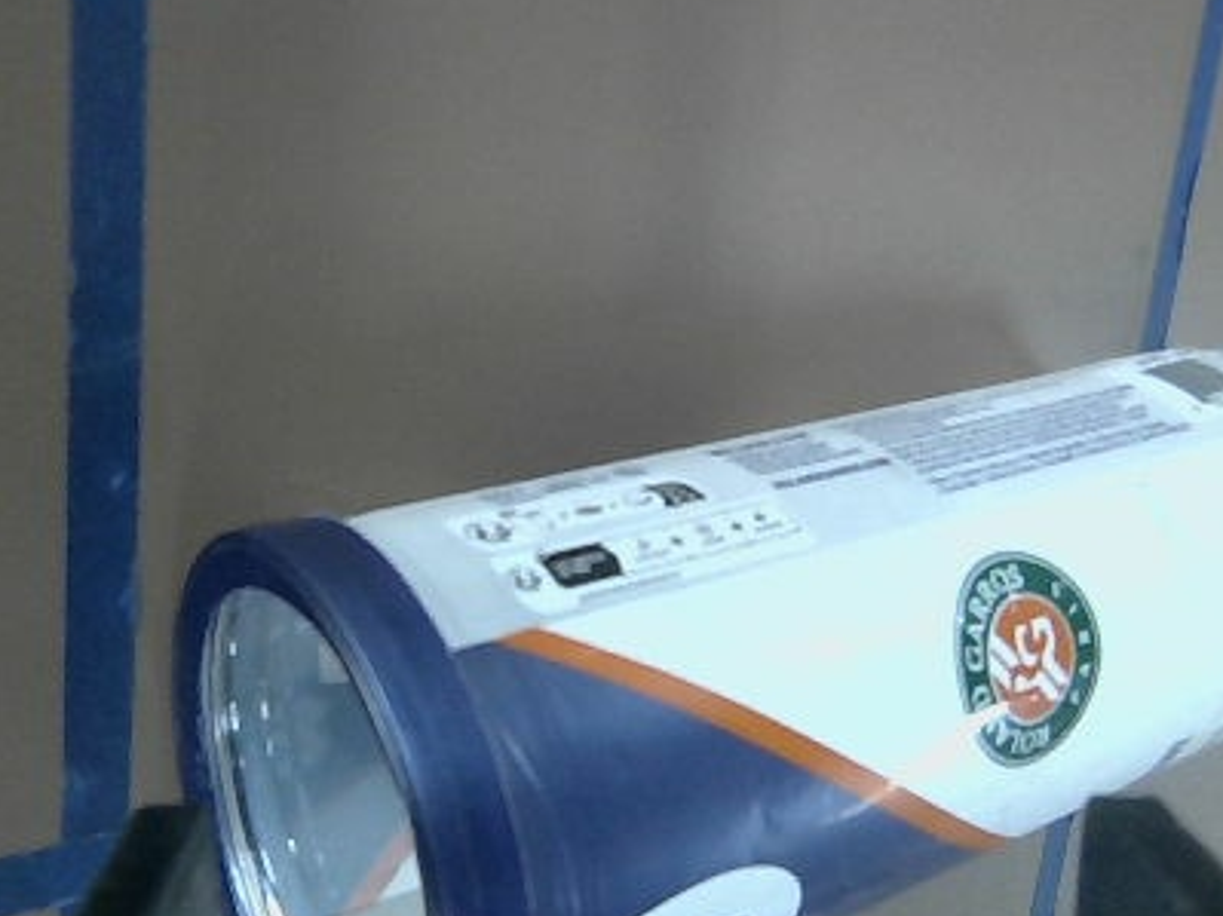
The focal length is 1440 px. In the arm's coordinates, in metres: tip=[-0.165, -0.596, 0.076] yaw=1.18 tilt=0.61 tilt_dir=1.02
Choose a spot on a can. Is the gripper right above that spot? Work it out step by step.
Can: pixel (553, 749)
Going straight down, the gripper lands at: (643, 832)
Gap right in the image ≈ -0.010 m
Gap up in the image ≈ 0.012 m
Image right, in the arm's axes = (cos(yaw), sin(yaw)) = (cos(1.18), sin(1.18)) = (0.381, 0.925)
Image up, in the arm's axes = (-sin(yaw), cos(yaw)) = (-0.925, 0.381)
Move = gap right · image right + gap up · image up = -0.010 · (0.381, 0.925) + 0.012 · (-0.925, 0.381) = (-0.015, -0.005) m
New position = tip + move = (-0.165, -0.596) + (-0.015, -0.005) = (-0.180, -0.601) m
Distance to move = √((-0.015)² + (-0.005)²) = 0.016 m
Lined up (within 0.02 m)? 0.016 < 0.02, so yes
